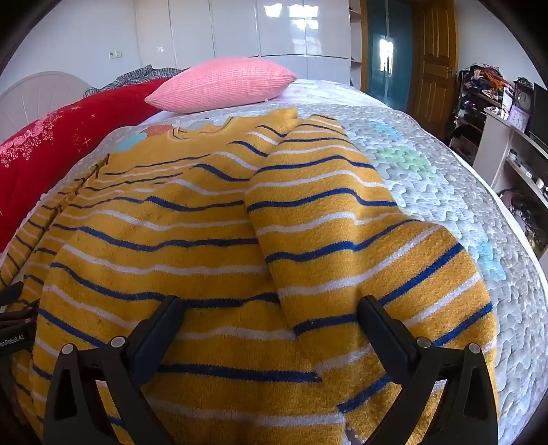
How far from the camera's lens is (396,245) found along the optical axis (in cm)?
11.7

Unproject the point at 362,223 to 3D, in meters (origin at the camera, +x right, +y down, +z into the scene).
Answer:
(0.064, -0.008, 0.137)

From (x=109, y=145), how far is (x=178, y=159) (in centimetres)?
37.3

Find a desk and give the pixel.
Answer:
(507, 144)

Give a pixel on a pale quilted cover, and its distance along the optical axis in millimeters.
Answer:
(445, 192), 173 millimeters

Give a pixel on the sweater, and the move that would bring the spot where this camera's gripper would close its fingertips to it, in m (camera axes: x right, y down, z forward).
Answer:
(171, 240), offset (-0.072, -0.033, 0.010)

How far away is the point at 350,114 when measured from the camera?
37.4cm

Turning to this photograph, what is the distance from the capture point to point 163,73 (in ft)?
2.68

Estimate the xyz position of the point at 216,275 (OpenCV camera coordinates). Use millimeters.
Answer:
(-31, 24, 120)

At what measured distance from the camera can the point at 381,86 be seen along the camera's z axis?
213.5 cm

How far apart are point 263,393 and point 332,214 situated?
0.11 metres

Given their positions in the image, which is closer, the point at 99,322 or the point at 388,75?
the point at 99,322

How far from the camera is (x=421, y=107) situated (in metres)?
1.81

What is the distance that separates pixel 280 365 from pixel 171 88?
64.0 centimetres

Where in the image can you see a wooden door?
[435, 62]

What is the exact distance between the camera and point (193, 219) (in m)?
0.15

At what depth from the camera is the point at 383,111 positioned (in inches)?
15.73

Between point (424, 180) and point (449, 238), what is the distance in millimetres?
123

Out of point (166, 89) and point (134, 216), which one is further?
point (166, 89)

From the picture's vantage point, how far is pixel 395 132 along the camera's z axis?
296mm

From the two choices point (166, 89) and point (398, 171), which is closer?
point (398, 171)
